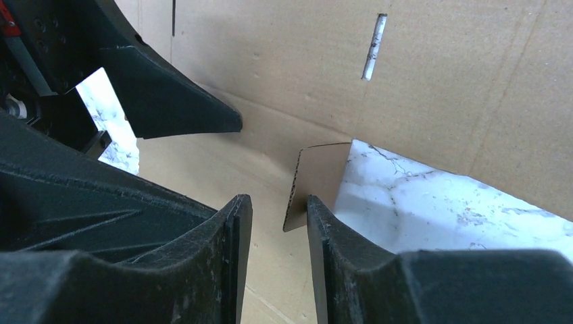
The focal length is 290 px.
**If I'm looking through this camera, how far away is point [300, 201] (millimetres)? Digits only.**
143

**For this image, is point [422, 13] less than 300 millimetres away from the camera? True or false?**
True

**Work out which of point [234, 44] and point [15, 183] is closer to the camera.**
point [15, 183]

